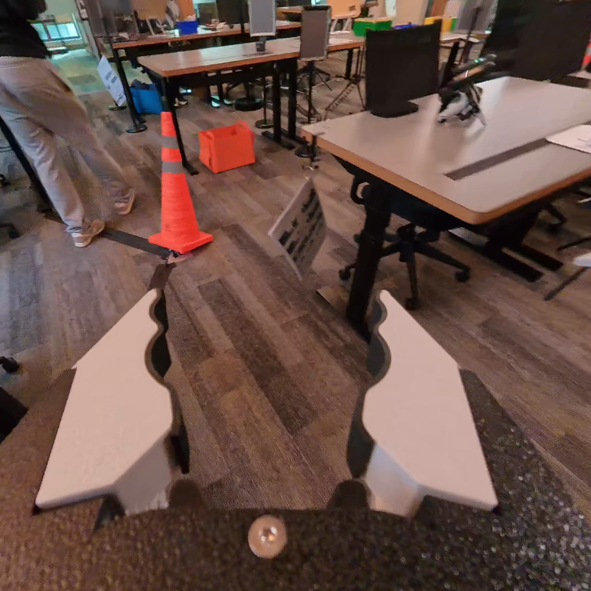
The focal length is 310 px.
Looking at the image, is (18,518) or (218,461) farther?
(218,461)

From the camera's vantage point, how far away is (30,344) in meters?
1.42

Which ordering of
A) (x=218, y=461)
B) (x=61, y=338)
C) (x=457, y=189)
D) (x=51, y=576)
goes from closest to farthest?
(x=51, y=576) → (x=457, y=189) → (x=218, y=461) → (x=61, y=338)

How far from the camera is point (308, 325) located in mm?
1568

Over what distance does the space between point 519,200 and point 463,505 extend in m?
0.98

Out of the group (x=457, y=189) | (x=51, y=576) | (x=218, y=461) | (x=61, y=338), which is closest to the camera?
(x=51, y=576)

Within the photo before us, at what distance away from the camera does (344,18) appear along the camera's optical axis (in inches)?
132.45

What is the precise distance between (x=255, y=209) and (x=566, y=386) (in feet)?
6.74

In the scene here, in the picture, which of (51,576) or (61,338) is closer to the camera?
(51,576)

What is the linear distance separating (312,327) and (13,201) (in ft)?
9.01

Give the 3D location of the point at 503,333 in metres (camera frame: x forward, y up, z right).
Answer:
(1.565, -0.188, 0.976)

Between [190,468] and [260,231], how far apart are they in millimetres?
1567

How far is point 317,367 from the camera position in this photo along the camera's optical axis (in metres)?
1.39

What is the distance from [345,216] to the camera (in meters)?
2.35

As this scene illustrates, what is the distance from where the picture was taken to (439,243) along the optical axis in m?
2.11

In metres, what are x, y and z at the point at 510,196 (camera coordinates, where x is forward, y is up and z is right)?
(0.843, 0.237, 0.522)

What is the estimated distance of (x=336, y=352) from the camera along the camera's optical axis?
4.778 ft

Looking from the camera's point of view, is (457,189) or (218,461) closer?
(457,189)

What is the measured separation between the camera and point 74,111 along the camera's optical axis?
179.0 centimetres

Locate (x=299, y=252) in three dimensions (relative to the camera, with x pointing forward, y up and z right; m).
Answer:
(1.428, 0.186, 0.007)

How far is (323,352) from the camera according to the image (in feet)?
4.77

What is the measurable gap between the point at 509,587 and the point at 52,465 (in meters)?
0.08

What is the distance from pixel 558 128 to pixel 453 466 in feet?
4.98
